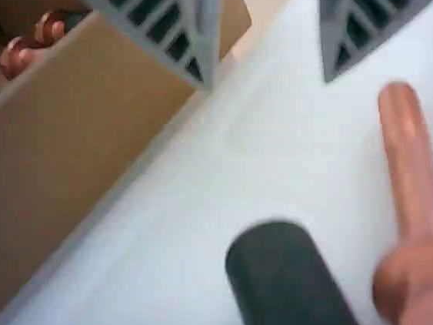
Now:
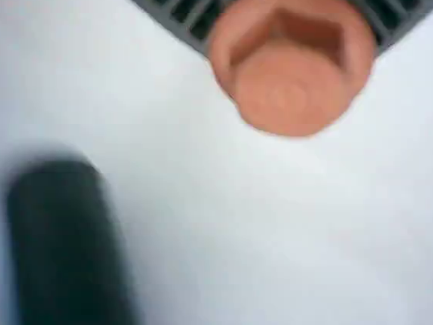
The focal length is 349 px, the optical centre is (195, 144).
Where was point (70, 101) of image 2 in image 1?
out of view
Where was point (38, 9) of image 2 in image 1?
out of view
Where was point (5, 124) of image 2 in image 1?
out of view
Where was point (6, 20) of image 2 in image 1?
out of view
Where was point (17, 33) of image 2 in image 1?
out of view
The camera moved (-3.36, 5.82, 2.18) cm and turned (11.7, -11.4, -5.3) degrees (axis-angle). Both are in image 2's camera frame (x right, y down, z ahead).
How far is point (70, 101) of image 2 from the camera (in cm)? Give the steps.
Match in image 1: out of view, so can't triangulate
Depth ≈ 14.3 cm
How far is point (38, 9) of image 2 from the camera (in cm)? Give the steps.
Match in image 1: out of view, so can't triangulate
Depth ≈ 12.4 cm
